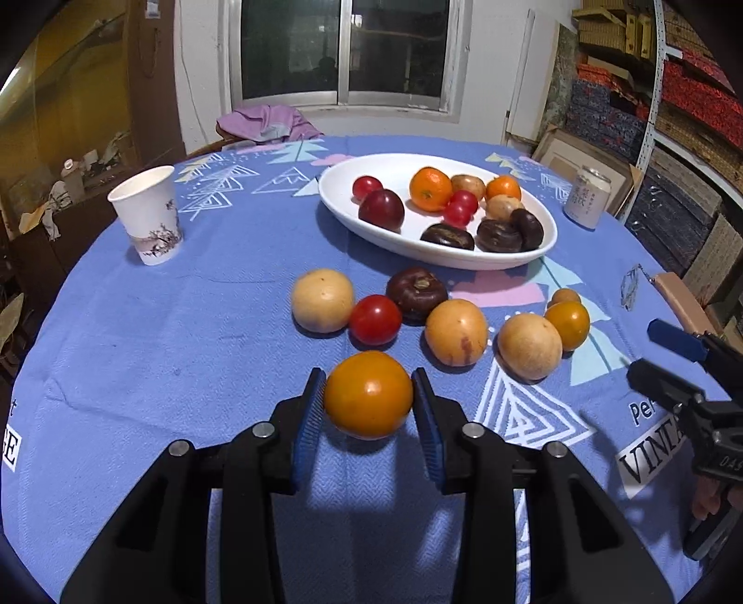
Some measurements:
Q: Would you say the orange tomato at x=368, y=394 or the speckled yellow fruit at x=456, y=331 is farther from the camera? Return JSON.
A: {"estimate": "speckled yellow fruit"}
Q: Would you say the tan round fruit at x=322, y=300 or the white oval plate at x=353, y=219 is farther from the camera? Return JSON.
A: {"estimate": "white oval plate"}
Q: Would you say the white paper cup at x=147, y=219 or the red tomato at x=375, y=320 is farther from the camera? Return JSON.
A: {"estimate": "white paper cup"}
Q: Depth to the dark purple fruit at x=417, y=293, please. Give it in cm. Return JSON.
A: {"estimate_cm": 18.1}
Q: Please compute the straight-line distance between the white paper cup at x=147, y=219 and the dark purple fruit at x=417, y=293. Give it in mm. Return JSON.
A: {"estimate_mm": 239}
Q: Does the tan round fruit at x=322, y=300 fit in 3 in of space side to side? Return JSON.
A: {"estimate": true}
